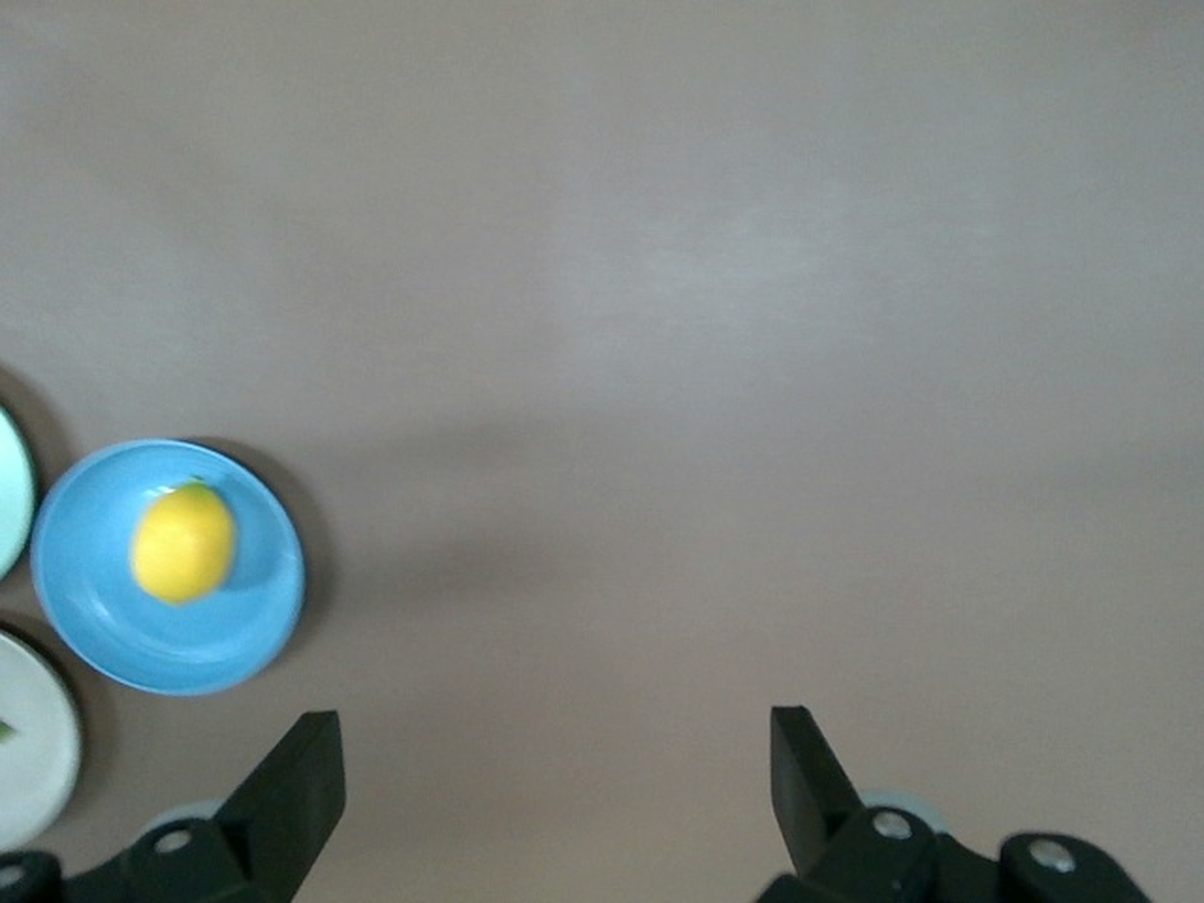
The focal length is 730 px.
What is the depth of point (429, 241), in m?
0.533
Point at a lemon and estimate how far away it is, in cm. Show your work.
Position in the image: (181, 550)
Edge pixels: (159, 499), (206, 593)
Apparent size = sqrt((206 - 159)^2 + (593 - 499)^2) = 105 px
True size ≈ 7.5 cm
Depth = focal length * true size / apparent size = 730 * 7.5 / 105 = 52.1 cm
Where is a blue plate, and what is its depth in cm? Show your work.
Position in the image: (198, 648)
Edge pixels: (32, 568), (301, 568)
Apparent size = 301 - 32 = 269 px
True size ≈ 20.0 cm
Depth = focal length * true size / apparent size = 730 * 20.0 / 269 = 54.3 cm
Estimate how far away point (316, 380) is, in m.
0.548
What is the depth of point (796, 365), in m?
0.548
